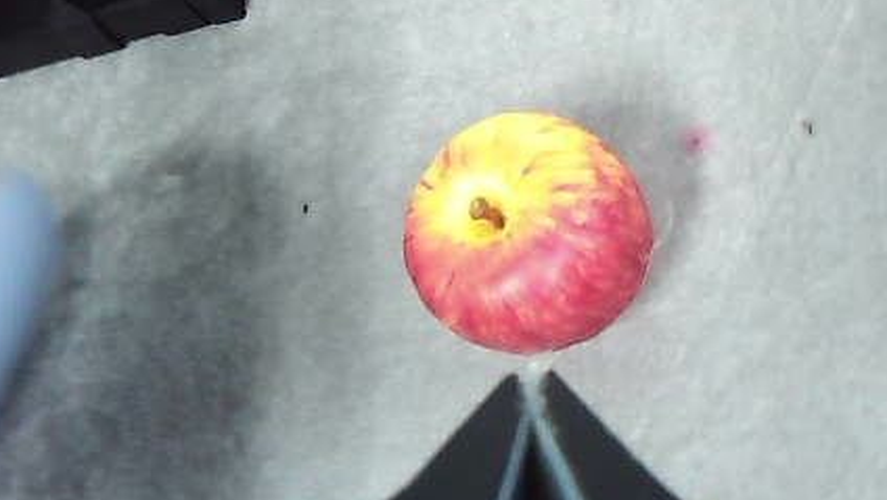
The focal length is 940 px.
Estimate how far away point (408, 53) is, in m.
0.385
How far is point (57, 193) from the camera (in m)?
0.440
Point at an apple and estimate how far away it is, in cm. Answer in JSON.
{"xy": [530, 226], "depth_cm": 27.0}
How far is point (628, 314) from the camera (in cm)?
32.1
